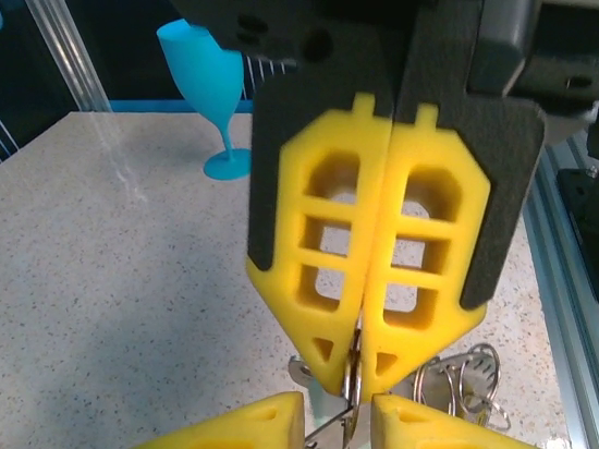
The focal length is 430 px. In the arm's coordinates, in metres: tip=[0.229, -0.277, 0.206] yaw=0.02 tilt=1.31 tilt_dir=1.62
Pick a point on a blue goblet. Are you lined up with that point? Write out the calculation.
Blue goblet: at (206, 71)
Spot straight below the gripper: below the picture
Gap right in the picture ≈ -0.143 m
Gap up in the picture ≈ 0.404 m
Picture right, in the arm's axes = (cos(yaw), sin(yaw)) = (cos(0.02), sin(0.02)) = (1.000, 0.020)
Picture up, in the arm's axes = (-sin(yaw), cos(yaw)) = (-0.020, 1.000)
Move = gap right * picture right + gap up * picture up = -0.143 * (1.000, 0.020) + 0.404 * (-0.020, 1.000) = (-0.151, 0.401) m
Goal = tip + move = (0.229, -0.277) + (-0.151, 0.401) = (0.078, 0.124) m
Distance to move = sqrt((-0.151)^2 + 0.401^2) = 0.428 m
Lined up (within 0.02 m)? 0.428 >= 0.02, so no
